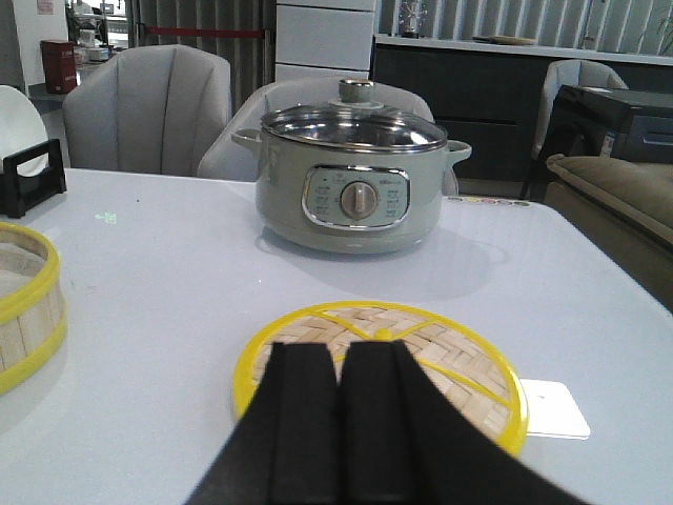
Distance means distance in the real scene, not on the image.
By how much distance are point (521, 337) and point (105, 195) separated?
0.609 m

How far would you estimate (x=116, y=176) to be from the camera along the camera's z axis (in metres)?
0.864

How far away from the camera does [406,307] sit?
486 millimetres

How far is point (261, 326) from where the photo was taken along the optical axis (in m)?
0.477

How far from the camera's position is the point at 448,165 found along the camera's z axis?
654 mm

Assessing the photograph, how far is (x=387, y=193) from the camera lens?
571mm

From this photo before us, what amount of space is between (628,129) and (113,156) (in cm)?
159.9

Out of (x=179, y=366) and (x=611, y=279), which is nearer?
(x=179, y=366)

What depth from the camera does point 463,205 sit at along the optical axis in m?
0.850

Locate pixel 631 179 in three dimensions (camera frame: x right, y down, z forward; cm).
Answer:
(76.9, -15.7, 134.8)

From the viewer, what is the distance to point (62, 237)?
0.626m

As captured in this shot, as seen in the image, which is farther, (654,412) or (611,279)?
(611,279)

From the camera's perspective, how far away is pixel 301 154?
0.571 meters

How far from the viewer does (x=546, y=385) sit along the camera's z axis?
0.427 meters

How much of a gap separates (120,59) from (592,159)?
1.426m

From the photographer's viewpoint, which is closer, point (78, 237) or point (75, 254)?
point (75, 254)

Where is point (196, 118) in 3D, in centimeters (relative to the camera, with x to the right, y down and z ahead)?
(-39.2, -34.9, 148.5)

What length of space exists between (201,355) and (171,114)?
4.121 ft

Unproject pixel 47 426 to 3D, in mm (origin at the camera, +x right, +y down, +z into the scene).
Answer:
(-190, 124, 347)

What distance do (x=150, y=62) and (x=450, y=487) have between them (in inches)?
65.96

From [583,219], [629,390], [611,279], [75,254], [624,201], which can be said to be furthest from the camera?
[583,219]

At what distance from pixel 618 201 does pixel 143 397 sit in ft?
4.276

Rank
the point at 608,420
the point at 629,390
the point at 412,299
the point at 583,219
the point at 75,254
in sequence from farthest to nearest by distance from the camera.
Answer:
the point at 583,219 → the point at 75,254 → the point at 412,299 → the point at 629,390 → the point at 608,420
